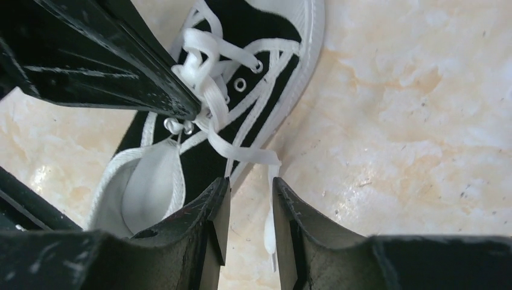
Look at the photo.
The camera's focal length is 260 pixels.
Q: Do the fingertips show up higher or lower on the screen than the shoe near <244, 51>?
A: Lower.
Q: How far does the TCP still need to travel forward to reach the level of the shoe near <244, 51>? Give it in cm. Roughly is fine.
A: Roughly 7cm.
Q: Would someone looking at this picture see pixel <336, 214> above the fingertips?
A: No.
